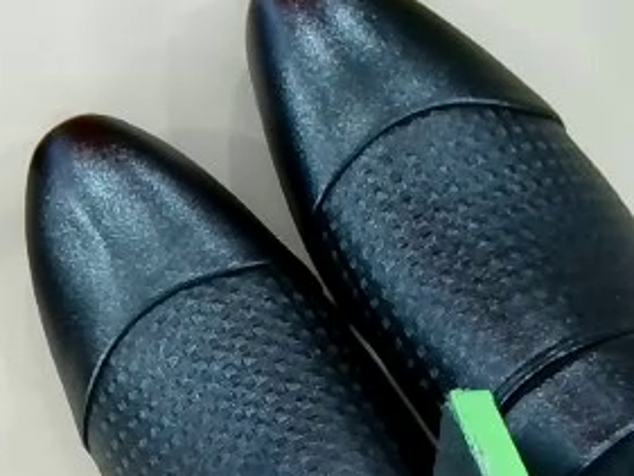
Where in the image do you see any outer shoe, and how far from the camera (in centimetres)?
(199,357), 19.8 centimeters

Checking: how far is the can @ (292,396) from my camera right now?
The camera can't see the can from here.

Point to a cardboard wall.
I'd need a view that shows the cardboard wall, and this one doesn't.

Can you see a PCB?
No.

